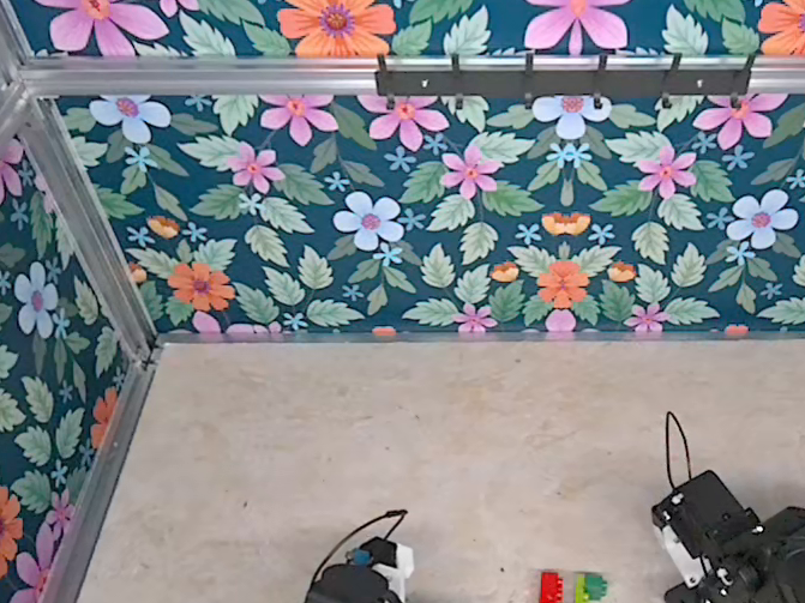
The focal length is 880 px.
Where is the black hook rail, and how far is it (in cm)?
(389, 83), 93.1 cm
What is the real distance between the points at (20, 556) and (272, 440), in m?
0.308
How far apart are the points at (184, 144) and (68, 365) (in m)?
0.316
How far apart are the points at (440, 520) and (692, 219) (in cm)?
49.4
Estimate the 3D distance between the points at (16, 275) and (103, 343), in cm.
21.3
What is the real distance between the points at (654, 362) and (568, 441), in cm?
18.4
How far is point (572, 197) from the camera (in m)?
1.094
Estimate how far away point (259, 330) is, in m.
1.248
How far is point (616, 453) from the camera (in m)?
1.099
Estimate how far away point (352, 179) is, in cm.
107.2
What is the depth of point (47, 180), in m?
1.024
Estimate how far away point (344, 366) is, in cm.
120.5
